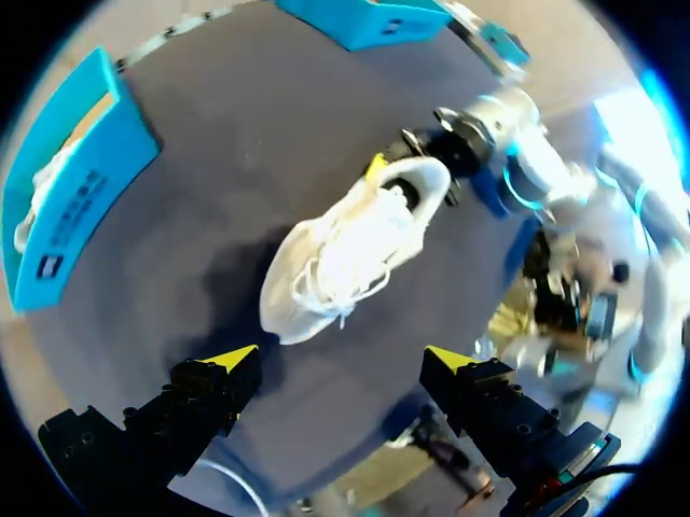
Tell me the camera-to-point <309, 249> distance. The range from the camera to point <309, 249> is 23.4 centimetres.
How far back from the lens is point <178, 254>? From the lens, point <178, 254> is about 24.6 centimetres away.
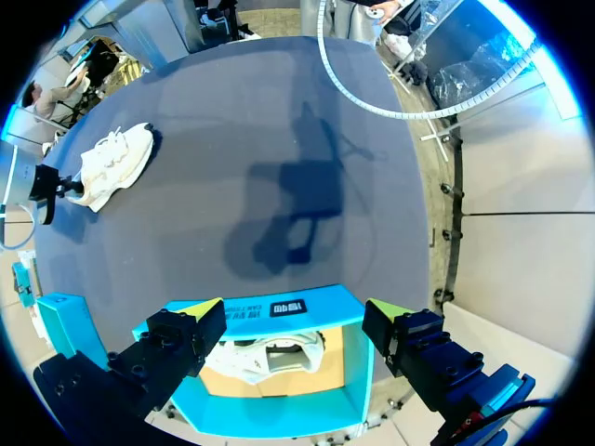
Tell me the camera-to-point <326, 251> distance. The range from the camera to point <326, 251> is 36.4 centimetres.
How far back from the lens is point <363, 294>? From the lens, point <363, 294> is about 37.3 centimetres away.
